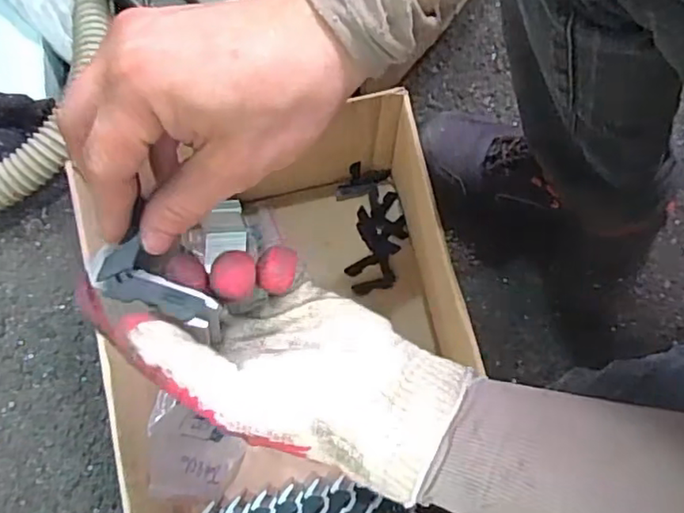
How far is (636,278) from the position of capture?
0.714 m

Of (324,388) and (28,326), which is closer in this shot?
(324,388)

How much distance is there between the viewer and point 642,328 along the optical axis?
0.691 metres

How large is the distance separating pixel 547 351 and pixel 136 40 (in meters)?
0.570

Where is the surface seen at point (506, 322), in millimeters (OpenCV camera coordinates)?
(184, 74, 694)

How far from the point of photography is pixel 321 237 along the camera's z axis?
693 millimetres

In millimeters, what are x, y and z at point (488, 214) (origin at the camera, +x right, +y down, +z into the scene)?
(170, -49, 721)

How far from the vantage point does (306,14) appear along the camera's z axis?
0.790 feet

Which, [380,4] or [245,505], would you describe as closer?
[380,4]

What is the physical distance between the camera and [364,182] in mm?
708

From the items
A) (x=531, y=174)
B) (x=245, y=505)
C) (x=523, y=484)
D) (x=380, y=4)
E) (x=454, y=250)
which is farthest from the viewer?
(x=454, y=250)

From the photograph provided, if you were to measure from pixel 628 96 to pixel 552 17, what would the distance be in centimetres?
12.0

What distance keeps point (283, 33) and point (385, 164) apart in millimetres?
477

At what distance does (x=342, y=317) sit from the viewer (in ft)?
1.028

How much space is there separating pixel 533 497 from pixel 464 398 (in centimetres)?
5.1

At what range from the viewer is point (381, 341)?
0.307 meters

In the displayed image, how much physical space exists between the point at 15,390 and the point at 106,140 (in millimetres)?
542

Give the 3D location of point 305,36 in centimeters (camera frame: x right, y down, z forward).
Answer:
(-1.4, -8.5, 24.0)

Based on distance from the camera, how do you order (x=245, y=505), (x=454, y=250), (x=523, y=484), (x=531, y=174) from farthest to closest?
(x=454, y=250) > (x=531, y=174) > (x=245, y=505) > (x=523, y=484)

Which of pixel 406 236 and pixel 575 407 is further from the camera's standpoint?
pixel 406 236

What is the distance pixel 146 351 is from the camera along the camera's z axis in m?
0.264

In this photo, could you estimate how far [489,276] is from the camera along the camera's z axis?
0.711 meters

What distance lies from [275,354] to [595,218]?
413 mm
